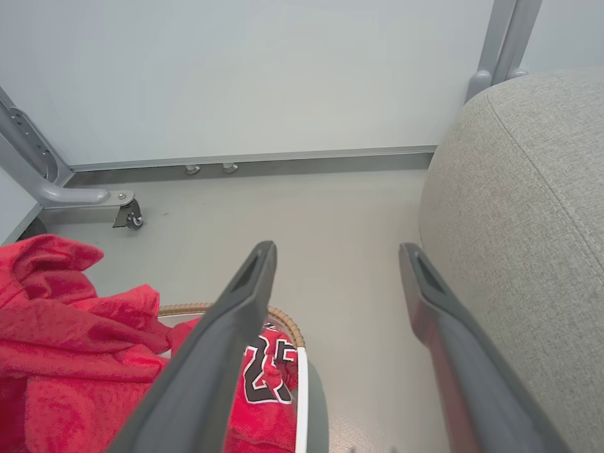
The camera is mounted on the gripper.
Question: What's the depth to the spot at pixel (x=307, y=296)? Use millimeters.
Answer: 547mm

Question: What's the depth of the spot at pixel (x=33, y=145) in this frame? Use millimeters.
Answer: 726mm

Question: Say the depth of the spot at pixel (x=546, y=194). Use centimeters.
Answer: 21.1cm

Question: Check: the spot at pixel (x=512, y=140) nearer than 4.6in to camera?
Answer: Nope

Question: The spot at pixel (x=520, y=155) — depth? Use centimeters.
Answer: 24.4cm

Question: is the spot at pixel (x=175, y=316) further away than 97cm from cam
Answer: Nope

